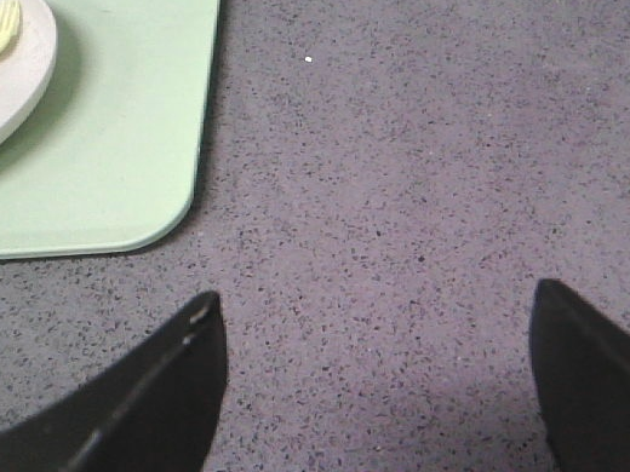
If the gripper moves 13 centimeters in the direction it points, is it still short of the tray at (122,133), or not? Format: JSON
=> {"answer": true}
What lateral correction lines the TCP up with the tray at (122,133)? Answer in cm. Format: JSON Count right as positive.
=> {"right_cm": -15.5}
